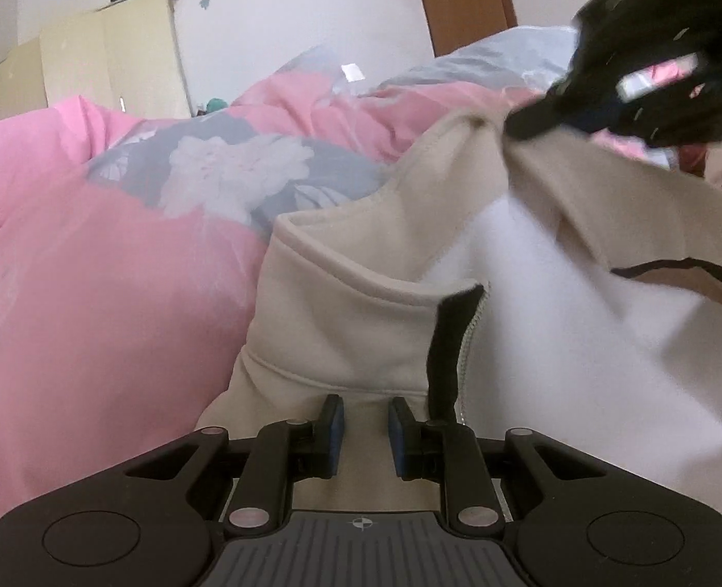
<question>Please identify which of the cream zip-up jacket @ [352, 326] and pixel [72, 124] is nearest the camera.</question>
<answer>cream zip-up jacket @ [352, 326]</answer>
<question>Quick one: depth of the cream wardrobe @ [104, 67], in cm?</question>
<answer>129.0</answer>
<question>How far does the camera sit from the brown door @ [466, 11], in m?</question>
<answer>1.758</answer>
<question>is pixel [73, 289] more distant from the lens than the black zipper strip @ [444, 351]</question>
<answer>yep</answer>
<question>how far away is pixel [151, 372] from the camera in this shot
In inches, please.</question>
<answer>5.6</answer>
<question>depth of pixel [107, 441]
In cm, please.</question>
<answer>12.4</answer>
